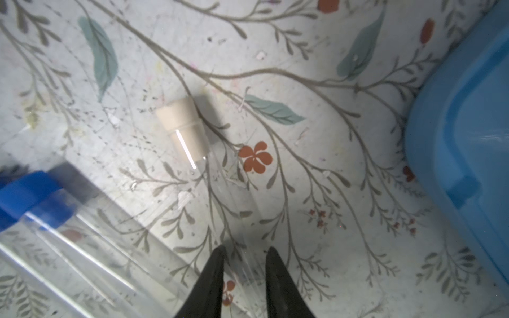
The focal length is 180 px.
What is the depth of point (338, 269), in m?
0.11
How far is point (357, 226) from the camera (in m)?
0.10
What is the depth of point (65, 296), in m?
0.09
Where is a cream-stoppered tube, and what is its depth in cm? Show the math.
Position in the image: (177, 115)
Edges: (172, 141), (202, 125)
Span in the image = √((202 - 172)² + (141 - 125)²) = 34 px
True span ≈ 1.5 cm
Distance from the camera = focal length · true span / span in the image = 180 · 1.5 / 34 = 7.9 cm
